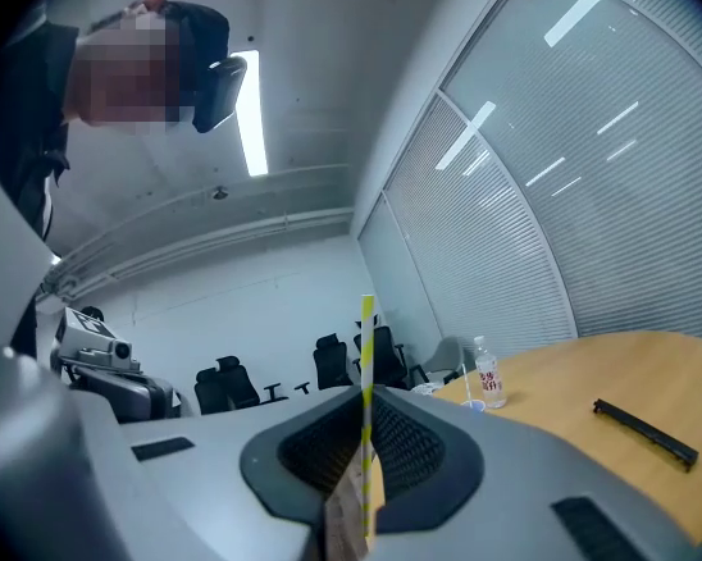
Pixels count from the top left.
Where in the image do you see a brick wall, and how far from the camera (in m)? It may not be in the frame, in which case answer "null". null
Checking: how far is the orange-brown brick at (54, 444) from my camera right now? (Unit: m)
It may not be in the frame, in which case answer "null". null
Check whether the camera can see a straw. yes
